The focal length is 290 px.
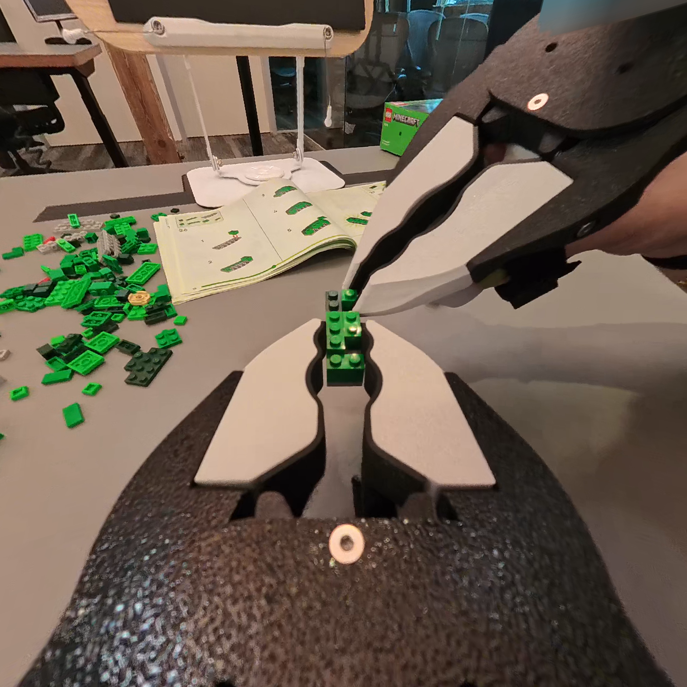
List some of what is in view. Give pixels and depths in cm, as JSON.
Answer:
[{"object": "open instruction booklet", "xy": [260, 238], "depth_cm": 32.6}, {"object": "counter", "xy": [557, 409], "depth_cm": 19.8}, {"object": "green box", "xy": [405, 126], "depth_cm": 53.8}, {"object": "small green brick assembly", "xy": [344, 345], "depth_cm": 12.4}]

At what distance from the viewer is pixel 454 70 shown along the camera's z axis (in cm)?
288.7

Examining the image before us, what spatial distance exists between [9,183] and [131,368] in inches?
19.06

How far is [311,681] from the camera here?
0.037 metres

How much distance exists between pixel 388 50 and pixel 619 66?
12.374 feet

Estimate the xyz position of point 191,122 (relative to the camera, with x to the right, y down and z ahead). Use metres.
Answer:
(-1.589, -2.306, 3.008)

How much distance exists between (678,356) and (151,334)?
1.401ft

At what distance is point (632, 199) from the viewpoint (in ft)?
0.298

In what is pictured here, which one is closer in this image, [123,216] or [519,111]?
[519,111]

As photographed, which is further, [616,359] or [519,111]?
[616,359]

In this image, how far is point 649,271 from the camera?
317mm

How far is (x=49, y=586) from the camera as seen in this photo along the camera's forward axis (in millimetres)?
128

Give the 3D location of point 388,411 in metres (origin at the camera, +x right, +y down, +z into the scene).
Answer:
(0.013, 0.019, 0.080)

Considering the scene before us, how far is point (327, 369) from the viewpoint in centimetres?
11.9

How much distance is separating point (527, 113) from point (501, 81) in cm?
2.3

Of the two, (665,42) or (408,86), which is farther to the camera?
(408,86)

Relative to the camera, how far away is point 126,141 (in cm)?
294.2

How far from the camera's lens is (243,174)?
46.2 cm
